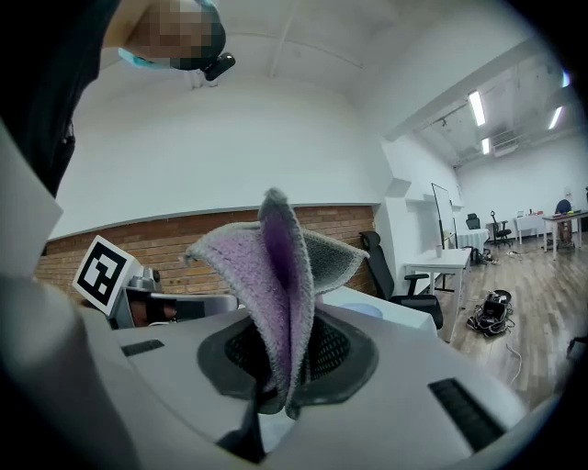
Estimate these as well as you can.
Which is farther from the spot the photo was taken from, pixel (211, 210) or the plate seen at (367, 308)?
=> pixel (211, 210)
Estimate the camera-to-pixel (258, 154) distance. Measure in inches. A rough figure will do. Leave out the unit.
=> 36
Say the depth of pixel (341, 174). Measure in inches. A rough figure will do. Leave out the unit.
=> 45
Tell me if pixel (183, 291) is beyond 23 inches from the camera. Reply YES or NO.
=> YES
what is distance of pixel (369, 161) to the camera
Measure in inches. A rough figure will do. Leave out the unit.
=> 50
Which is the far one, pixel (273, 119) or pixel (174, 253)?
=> pixel (273, 119)
